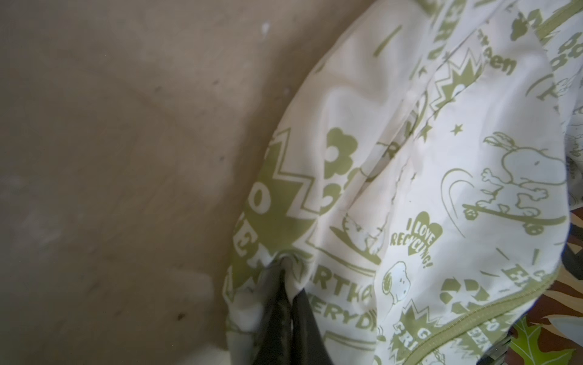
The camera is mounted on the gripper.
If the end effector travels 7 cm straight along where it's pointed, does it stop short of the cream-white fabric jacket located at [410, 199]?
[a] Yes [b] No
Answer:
b
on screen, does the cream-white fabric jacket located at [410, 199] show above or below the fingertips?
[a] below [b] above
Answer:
b
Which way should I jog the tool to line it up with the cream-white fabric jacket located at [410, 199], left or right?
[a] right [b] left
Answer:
a
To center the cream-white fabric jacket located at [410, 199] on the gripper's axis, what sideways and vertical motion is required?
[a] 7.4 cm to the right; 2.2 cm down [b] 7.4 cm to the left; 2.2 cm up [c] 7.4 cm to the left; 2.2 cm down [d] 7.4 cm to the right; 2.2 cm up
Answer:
d
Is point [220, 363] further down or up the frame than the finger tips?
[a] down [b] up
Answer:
a
